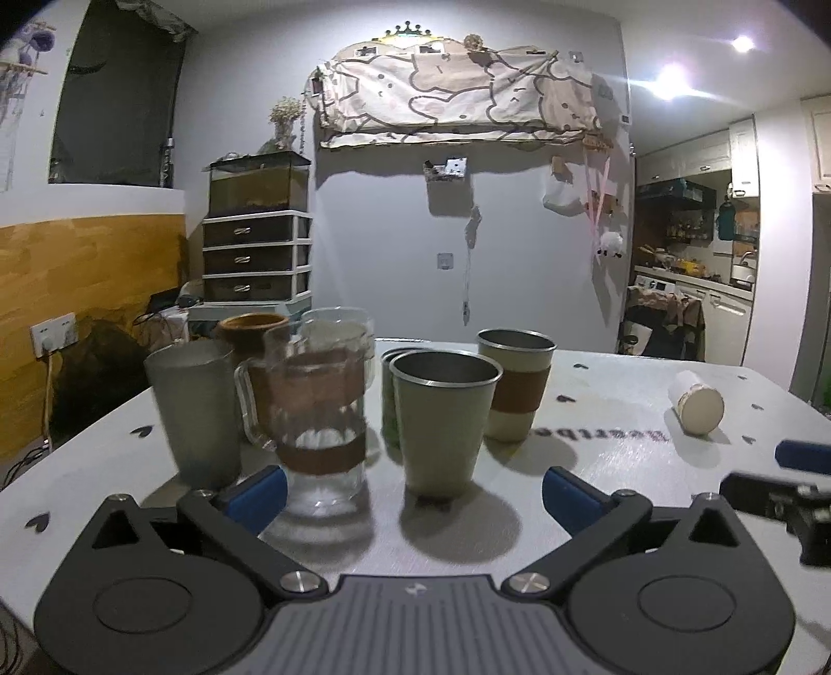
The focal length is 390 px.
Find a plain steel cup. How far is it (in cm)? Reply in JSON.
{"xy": [443, 421], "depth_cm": 27.2}
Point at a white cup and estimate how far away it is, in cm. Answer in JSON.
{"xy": [696, 401], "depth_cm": 39.1}
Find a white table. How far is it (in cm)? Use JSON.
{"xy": [613, 416], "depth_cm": 46.1}
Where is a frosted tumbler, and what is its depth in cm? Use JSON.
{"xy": [195, 410], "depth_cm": 26.6}
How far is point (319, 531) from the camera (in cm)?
26.0
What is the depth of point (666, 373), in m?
0.638
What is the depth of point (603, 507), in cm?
9.8
